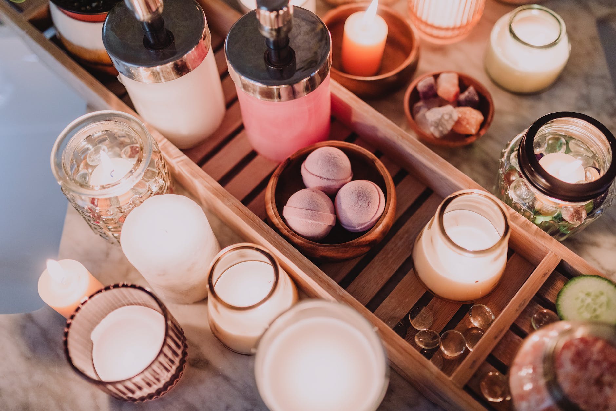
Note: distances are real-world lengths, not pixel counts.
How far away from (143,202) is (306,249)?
7.4 inches

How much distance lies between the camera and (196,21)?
0.51m

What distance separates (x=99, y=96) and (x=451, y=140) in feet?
1.45

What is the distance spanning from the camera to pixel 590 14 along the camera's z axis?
70cm

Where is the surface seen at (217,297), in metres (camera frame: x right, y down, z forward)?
(-0.08, 0.09, 0.44)

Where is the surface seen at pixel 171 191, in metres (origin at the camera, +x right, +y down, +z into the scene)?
(-0.17, -0.02, 0.60)

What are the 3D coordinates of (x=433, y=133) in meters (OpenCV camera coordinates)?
(0.15, -0.09, 0.58)

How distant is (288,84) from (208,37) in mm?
129

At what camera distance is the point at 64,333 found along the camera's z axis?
1.48 feet

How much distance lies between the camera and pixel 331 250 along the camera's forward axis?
493mm

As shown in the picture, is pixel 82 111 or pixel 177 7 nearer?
pixel 177 7

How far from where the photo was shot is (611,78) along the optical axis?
66cm

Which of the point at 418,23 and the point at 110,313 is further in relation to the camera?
the point at 418,23

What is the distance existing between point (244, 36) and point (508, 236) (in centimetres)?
33

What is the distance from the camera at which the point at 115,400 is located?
0.52 m

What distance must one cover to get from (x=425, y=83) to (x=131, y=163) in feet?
1.24

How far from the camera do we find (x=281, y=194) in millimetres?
554

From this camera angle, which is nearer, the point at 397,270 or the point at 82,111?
the point at 397,270

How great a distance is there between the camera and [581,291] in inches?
18.5

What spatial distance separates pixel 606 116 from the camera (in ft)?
2.09

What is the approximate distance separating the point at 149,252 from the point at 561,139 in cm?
48
